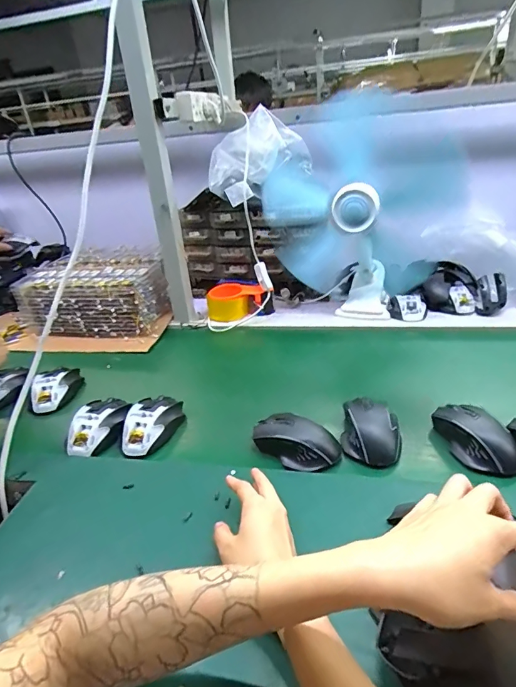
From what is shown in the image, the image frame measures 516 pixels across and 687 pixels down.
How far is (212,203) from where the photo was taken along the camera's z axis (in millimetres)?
904

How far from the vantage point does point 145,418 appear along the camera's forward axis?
0.60m

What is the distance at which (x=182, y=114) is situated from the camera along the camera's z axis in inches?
30.04

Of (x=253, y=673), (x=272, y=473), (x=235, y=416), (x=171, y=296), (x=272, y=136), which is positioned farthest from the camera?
(x=171, y=296)

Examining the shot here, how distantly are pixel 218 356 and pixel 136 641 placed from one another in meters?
0.57

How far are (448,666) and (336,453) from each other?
25.4 cm

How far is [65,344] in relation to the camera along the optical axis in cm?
92.5

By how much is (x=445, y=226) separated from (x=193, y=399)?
667mm

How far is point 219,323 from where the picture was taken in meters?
0.91

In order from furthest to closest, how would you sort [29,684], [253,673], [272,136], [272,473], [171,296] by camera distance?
[171,296], [272,136], [272,473], [253,673], [29,684]

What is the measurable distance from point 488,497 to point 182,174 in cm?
93.6

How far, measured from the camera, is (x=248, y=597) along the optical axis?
26.6 centimetres

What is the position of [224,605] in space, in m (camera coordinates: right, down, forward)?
(-0.021, 0.167, 0.268)

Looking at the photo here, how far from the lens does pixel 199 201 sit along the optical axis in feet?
2.98

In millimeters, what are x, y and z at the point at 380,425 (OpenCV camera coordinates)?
(157, 105, 538)

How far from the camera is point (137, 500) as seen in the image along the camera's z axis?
531 mm

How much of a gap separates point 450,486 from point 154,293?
0.72 m

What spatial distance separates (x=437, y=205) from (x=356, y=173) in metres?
0.20

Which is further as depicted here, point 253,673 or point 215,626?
point 253,673

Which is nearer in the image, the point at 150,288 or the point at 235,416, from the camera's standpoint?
the point at 235,416

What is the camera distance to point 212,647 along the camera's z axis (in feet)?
0.91

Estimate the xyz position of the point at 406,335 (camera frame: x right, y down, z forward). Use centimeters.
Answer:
(28.2, -1.5, 79.9)

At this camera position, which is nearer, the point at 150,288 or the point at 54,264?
the point at 150,288
